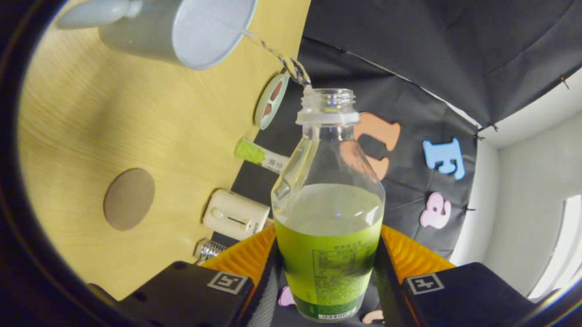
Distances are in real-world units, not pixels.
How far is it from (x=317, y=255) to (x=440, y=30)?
1196mm

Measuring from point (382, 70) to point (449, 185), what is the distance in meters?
0.882

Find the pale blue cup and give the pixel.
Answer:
(188, 15)

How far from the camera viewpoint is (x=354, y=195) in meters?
0.097

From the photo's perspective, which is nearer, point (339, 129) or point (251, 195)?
point (339, 129)

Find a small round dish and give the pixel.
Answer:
(270,99)

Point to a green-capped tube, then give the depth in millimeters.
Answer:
(260, 155), 602 millimeters

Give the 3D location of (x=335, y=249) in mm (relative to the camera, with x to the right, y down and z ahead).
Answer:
(20, 50, 95)

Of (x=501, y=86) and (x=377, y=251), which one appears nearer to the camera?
(x=377, y=251)

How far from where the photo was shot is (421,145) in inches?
38.42

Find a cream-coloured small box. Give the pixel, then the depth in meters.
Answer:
(235, 215), 0.538 meters

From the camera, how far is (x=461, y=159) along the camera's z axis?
1.022 meters

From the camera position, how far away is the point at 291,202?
103 mm

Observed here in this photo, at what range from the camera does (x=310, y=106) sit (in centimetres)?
10.3

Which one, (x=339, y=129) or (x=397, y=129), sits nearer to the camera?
(x=339, y=129)

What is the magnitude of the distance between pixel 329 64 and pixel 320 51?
0.097 m

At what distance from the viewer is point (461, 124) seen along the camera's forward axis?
1.039 meters

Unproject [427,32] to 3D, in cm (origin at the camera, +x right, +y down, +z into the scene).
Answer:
(64.6, -74.1, 67.0)

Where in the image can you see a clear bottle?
(328, 207)

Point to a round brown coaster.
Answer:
[129, 199]

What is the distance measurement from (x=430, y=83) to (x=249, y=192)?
1172 millimetres

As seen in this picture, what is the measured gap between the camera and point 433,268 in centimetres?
7.4

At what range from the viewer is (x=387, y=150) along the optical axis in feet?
3.096
